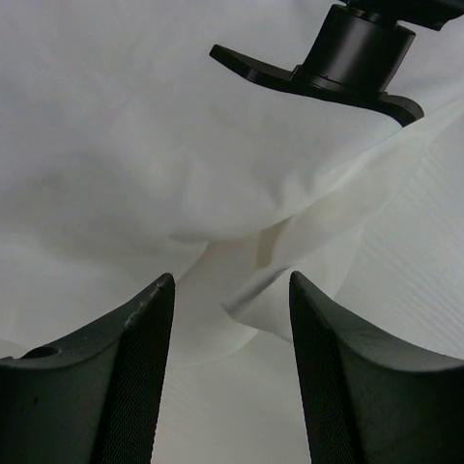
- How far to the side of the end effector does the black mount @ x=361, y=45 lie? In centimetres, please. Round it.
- Probably 6 centimetres right.
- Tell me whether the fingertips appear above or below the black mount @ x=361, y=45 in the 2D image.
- In the 2D image, the fingertips are below the black mount @ x=361, y=45.
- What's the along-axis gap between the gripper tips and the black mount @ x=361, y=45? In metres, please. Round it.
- 0.09 metres forward.
